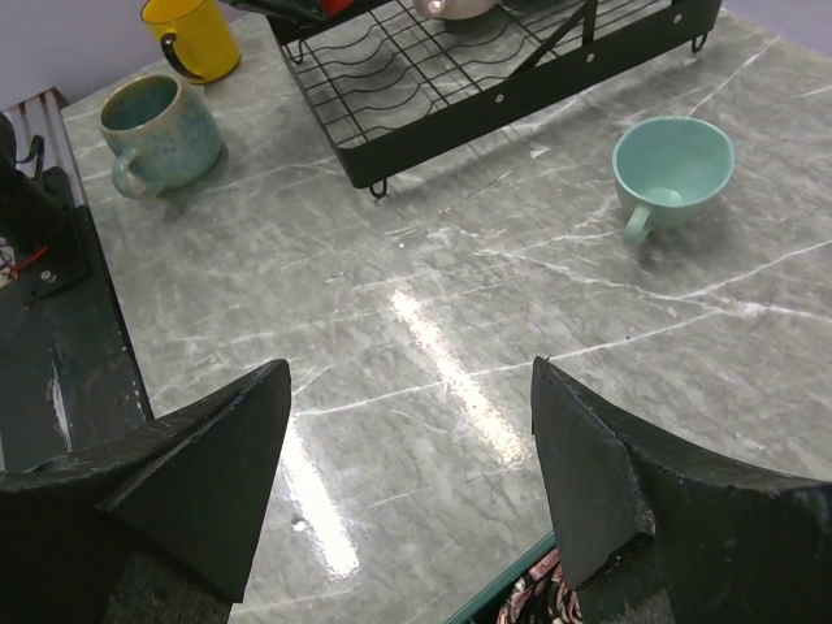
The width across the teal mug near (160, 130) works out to 10 centimeters.
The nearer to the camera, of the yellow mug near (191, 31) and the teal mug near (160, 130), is the teal mug.
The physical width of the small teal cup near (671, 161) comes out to 9 centimeters.
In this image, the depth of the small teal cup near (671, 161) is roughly 42 centimeters.
